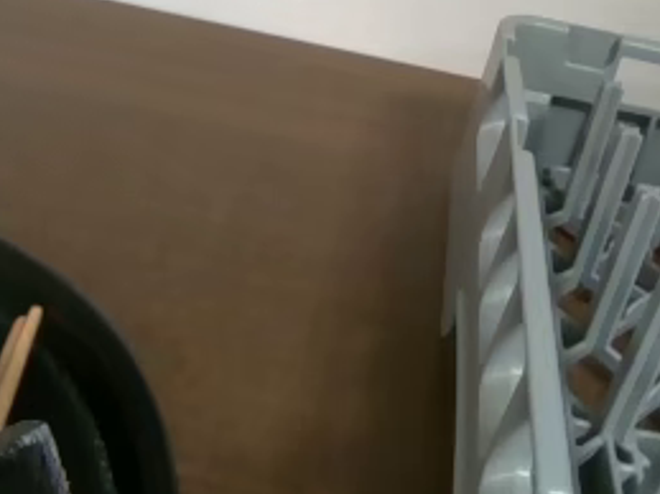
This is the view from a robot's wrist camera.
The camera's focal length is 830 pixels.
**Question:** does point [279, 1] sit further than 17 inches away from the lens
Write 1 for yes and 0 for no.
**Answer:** 1

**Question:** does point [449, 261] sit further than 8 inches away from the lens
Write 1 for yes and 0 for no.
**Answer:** 1

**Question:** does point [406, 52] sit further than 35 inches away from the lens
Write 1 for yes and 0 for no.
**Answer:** 0

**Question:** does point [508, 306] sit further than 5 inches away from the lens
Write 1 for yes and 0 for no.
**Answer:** 1

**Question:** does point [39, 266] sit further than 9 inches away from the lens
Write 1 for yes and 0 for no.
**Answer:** 1

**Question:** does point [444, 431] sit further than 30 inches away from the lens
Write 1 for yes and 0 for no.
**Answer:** 0

